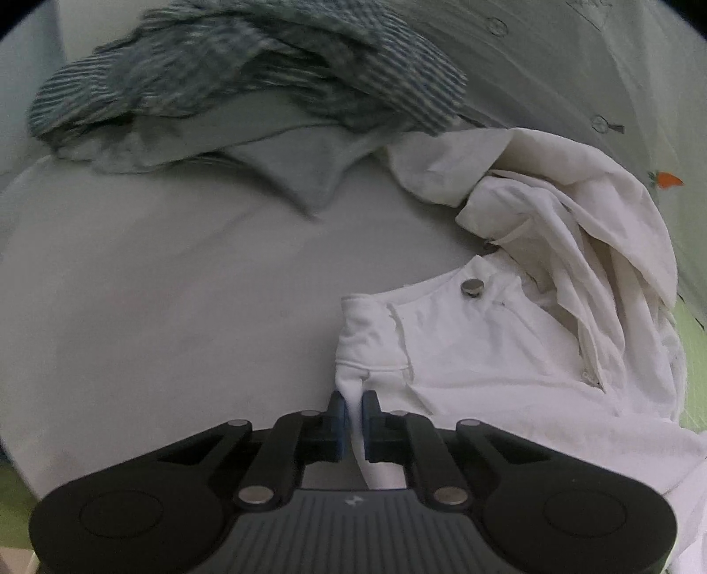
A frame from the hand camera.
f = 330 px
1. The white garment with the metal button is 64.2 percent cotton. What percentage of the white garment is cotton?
The white garment is 64.2 percent cotton.
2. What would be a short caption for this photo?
Gripper reaching for white clothing
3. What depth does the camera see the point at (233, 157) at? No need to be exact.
roughly 0.24 m
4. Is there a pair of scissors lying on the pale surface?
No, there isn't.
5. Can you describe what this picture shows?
A black two-fingered gripper is at the edge of a white garment with a metal button, with a pile of checked and grey fabric behind it on a pale surface.
